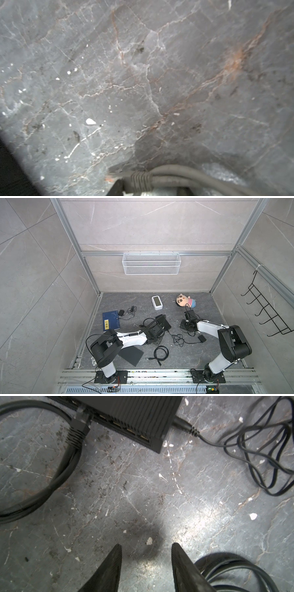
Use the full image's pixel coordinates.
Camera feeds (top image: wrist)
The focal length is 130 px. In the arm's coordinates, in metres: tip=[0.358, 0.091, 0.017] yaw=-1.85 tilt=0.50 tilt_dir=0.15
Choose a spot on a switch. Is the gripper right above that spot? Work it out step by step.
Switch: pixel (7, 176)
Spot straight below the gripper: (149, 185)
Error right in the picture ≈ -0.137 m
Error up in the picture ≈ -0.005 m (as if seen from straight overhead; perspective puts the point's pixel above the landing spot)
Picture right, in the arm's axes = (cos(yaw), sin(yaw)) = (cos(-1.85), sin(-1.85)) = (-0.276, -0.961)
Picture up, in the arm's axes = (-sin(yaw), cos(yaw)) = (0.961, -0.276)
Move = error right × picture right + error up × picture up = -0.137 × (-0.276, -0.961) + (-0.005) × (0.961, -0.276) = (0.033, 0.133) m
Goal = tip + move = (0.358, 0.091) + (0.033, 0.133) = (0.391, 0.224) m
Length of the move = √(0.033² + 0.133²) = 0.137 m
Lined up (within 0.02 m)? 0.137 ≥ 0.02, so no
